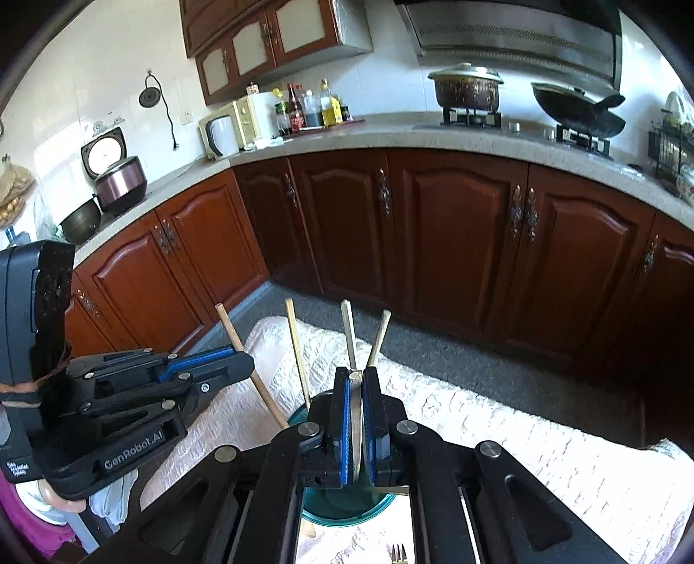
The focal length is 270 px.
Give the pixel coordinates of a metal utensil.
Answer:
(350, 342)

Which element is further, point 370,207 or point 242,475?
point 370,207

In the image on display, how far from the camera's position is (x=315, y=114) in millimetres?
972

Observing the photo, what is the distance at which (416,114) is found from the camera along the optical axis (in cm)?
93.8

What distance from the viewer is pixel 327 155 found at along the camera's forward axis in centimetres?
76.5

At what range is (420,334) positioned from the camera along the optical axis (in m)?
1.10

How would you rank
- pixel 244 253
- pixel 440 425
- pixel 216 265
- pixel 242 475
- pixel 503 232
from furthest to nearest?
pixel 244 253 → pixel 216 265 → pixel 503 232 → pixel 440 425 → pixel 242 475

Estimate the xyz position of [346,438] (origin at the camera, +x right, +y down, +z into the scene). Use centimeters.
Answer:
(-0.1, 4.2, 8.0)

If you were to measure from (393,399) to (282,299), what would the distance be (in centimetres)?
137.4

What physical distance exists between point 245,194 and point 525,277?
1.19 meters

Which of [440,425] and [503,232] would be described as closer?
[440,425]

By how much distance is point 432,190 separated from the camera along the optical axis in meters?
0.67

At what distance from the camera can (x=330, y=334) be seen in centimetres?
40.2

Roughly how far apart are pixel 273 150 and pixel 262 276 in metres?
0.74

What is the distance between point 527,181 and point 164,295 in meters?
1.35

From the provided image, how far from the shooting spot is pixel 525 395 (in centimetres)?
79.2

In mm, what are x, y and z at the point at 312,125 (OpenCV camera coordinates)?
(-166, -836, 1006)

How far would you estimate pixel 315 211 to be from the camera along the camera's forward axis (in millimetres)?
965
